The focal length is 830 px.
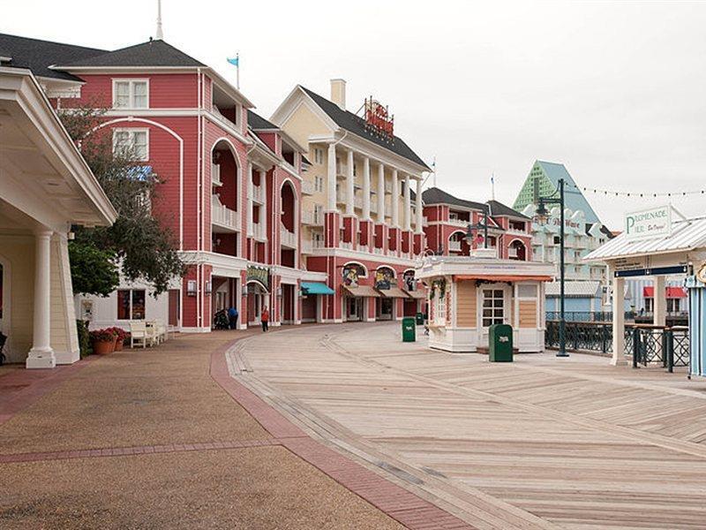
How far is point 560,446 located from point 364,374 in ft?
30.1

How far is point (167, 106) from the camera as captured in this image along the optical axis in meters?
42.2

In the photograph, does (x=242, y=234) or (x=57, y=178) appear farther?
(x=242, y=234)

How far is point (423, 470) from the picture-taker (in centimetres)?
811

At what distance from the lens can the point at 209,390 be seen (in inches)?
575

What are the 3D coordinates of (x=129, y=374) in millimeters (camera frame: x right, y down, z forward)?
(-4769, 2323, 17703)

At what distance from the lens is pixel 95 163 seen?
30188 millimetres

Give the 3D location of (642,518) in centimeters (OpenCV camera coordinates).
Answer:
(224, 196, 643)

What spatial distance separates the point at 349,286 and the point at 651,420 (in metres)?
55.0

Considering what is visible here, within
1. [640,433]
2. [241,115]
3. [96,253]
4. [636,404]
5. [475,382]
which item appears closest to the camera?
[640,433]

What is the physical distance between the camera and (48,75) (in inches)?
1624

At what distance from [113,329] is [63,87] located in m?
21.2

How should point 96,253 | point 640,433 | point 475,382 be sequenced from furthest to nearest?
point 96,253 → point 475,382 → point 640,433

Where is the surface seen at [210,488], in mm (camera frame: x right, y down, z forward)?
(-1212, 1903, 7062)

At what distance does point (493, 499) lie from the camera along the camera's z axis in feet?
22.7

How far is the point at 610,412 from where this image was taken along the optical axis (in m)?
12.8

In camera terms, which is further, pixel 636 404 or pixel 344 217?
pixel 344 217

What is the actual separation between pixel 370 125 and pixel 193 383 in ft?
198

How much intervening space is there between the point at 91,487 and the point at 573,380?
1240 centimetres

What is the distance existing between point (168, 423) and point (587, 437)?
17.5ft

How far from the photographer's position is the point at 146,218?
30.0 m

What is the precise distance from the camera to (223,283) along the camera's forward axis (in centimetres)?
4847

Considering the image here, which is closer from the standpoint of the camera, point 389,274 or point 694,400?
point 694,400
